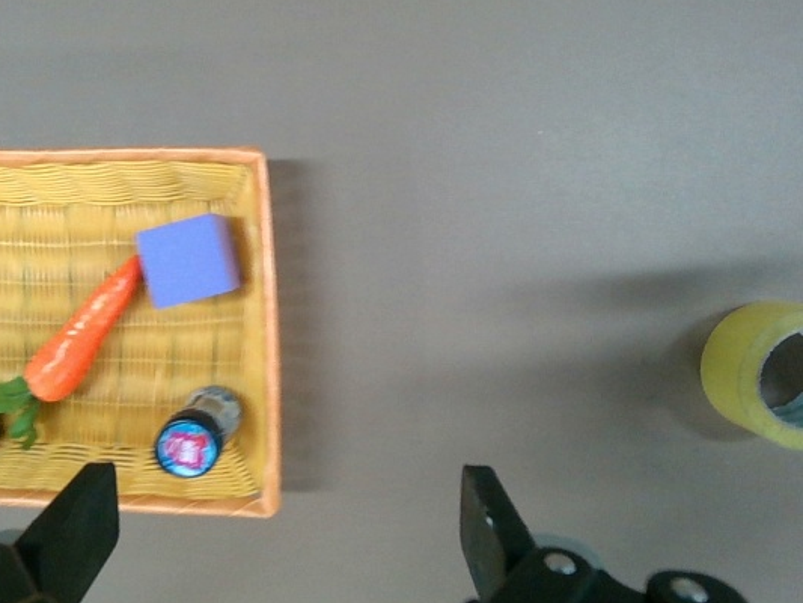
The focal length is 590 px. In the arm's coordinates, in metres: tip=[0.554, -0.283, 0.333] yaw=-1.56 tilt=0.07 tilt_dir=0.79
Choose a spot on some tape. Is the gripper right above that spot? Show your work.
Tape: at (751, 370)
Spot straight below the gripper: (334, 337)
Gap right in the image ~ 0.309 m
Gap up in the image ~ -0.020 m
Image right, in the arm's axes = (cos(yaw), sin(yaw)) = (cos(-1.56), sin(-1.56)) = (0.011, -1.000)
Image up, in the arm's axes = (-sin(yaw), cos(yaw)) = (1.000, 0.011)
Move = gap right * image right + gap up * image up = 0.309 * (0.011, -1.000) + (-0.020) * (1.000, 0.011) = (-0.017, -0.309) m
Target = tip + move = (0.554, -0.283) + (-0.017, -0.309) = (0.537, -0.592) m
Length of the move = sqrt((-0.017)**2 + (-0.309)**2) = 0.309 m
Lined up (within 0.02 m)? 0.309 >= 0.02, so no
